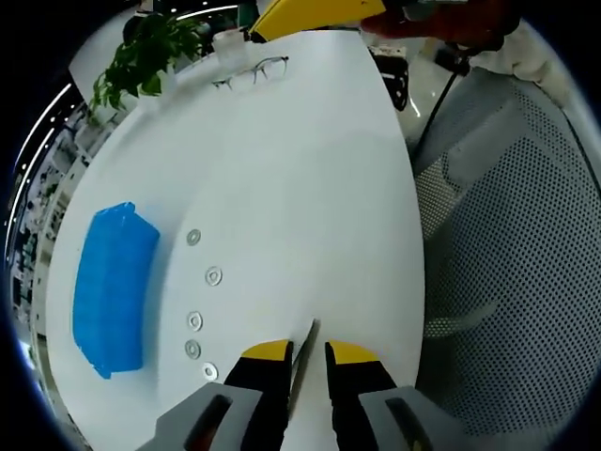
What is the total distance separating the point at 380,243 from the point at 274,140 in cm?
16.1

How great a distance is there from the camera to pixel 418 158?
0.184 metres

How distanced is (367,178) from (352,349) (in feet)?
0.469

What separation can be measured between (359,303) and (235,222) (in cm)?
12.2

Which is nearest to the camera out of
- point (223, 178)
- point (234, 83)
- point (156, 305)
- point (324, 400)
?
point (324, 400)

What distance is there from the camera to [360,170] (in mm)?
174

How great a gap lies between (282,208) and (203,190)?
96 mm

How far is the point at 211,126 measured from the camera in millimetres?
234

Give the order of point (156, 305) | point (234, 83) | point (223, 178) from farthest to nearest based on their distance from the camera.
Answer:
point (234, 83) → point (223, 178) → point (156, 305)

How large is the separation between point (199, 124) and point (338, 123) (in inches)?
8.97

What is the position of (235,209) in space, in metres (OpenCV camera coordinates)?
(-0.070, -0.031, 0.168)

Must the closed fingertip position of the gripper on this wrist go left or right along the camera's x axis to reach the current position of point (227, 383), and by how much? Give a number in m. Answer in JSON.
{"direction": "left", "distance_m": 0.036}

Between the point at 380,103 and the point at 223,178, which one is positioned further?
the point at 380,103

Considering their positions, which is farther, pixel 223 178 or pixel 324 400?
pixel 223 178

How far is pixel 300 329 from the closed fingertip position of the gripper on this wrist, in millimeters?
17

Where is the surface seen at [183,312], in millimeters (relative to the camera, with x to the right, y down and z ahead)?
(-110, 58, 136)

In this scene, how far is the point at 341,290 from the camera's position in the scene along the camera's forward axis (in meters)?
0.136

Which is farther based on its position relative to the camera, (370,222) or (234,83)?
(234,83)

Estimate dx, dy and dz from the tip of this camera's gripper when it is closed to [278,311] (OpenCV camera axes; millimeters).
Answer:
(-28, -11, 18)

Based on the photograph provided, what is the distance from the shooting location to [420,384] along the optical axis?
10.8 cm

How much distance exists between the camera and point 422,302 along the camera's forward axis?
127mm

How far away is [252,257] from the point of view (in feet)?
0.492

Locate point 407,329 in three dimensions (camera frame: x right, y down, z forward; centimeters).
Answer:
(6.7, 6.0, 12.1)

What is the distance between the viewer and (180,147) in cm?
22.4

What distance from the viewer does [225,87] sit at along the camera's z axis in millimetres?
301

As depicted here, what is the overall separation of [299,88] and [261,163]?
190 mm

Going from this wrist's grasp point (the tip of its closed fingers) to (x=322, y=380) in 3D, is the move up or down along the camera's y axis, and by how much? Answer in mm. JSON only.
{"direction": "down", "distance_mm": 34}
